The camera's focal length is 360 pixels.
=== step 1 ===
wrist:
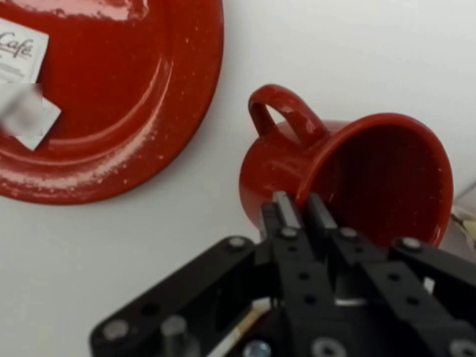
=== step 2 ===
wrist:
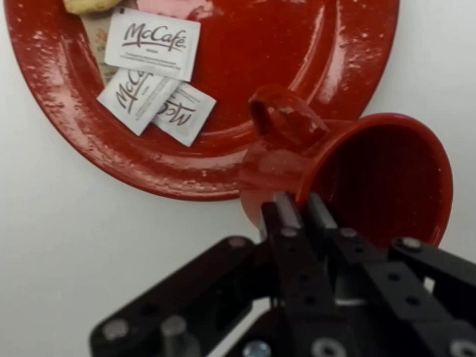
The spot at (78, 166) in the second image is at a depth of 30.0 cm.
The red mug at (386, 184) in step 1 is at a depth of 21.9 cm.
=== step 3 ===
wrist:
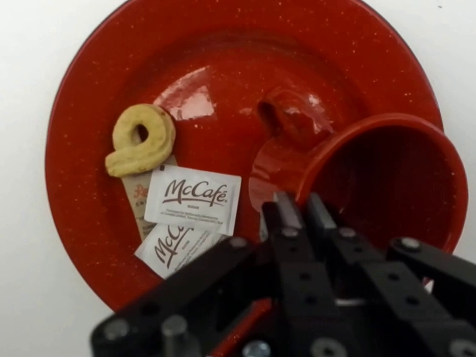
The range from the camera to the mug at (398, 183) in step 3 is 20.5 cm.
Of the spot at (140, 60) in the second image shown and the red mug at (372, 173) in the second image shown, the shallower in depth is the red mug at (372, 173) in the second image shown.
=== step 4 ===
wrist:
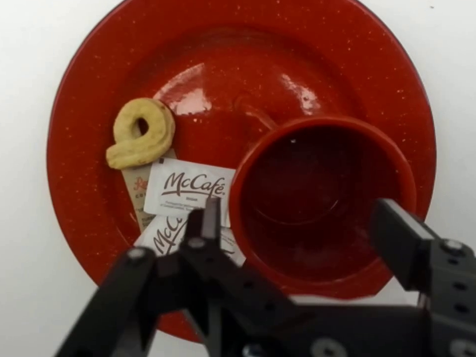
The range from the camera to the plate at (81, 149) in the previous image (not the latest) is 25.3 cm.
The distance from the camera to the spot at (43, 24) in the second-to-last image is 24.9 cm.
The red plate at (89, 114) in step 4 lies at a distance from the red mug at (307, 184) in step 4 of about 16.1 cm.
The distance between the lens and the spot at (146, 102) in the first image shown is 27.6 cm.
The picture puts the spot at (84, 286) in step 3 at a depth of 28.1 cm.
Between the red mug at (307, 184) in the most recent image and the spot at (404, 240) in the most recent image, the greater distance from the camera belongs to the red mug at (307, 184) in the most recent image.
